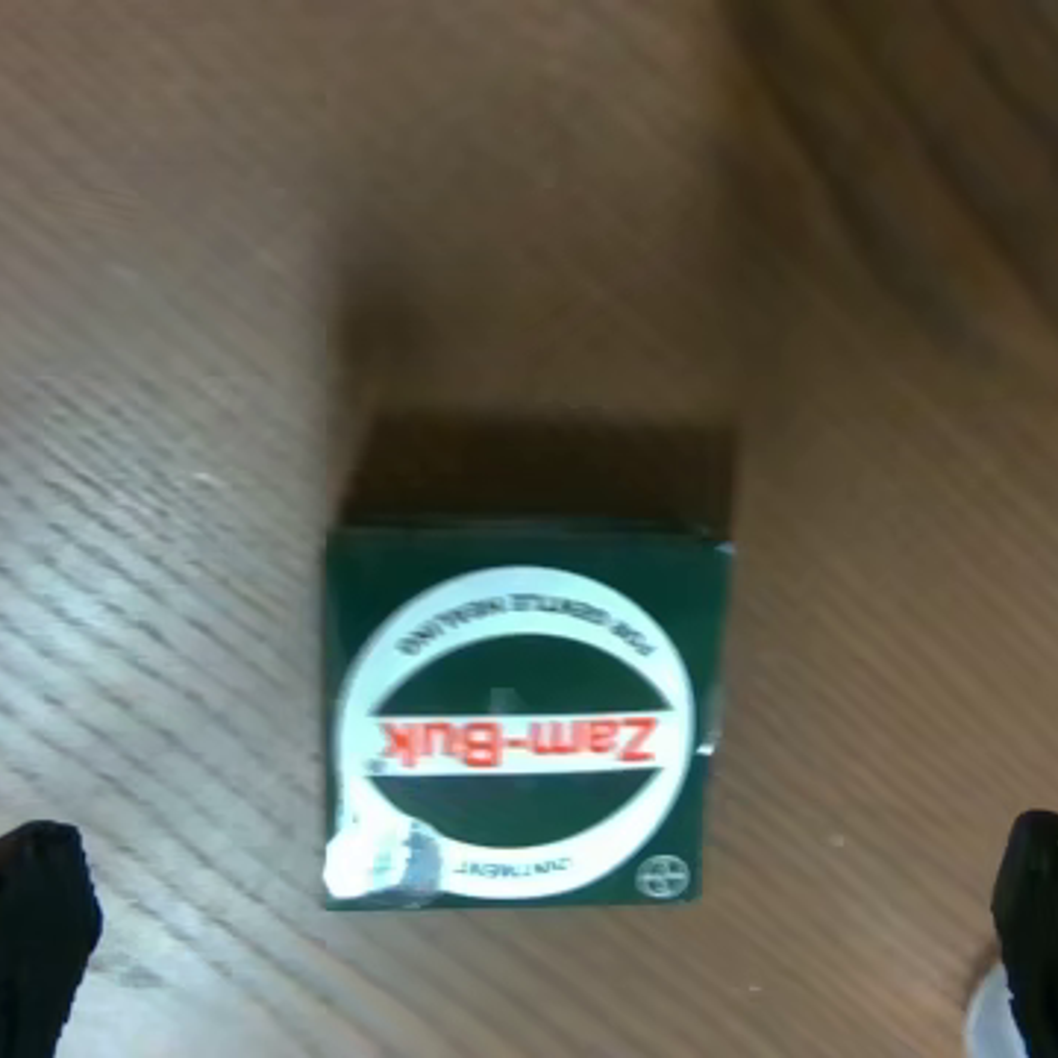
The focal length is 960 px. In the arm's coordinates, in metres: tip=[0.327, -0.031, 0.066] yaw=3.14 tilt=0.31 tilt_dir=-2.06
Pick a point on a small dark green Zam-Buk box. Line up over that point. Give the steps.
Small dark green Zam-Buk box: at (524, 633)
Where the gripper would land: (465, 695)
Offset right in the picture ≈ 0.009 m
Offset up in the picture ≈ 0.010 m
Picture right, in the arm's axes = (cos(yaw), sin(yaw)) = (cos(3.14), sin(3.14)) = (-1.000, 0.002)
Picture up, in the arm's axes = (-sin(yaw), cos(yaw)) = (-0.002, -1.000)
Move = offset right × picture right + offset up × picture up = 0.009 × (-1.000, 0.002) + 0.010 × (-0.002, -1.000) = (-0.009, -0.010) m
Goal = tip + move = (0.327, -0.031) + (-0.009, -0.010) = (0.318, -0.041) m
Distance to move = √((-0.009)² + (-0.010)²) = 0.013 m
Lined up already (within 0.02 m)? 0.013 < 0.02, so yes
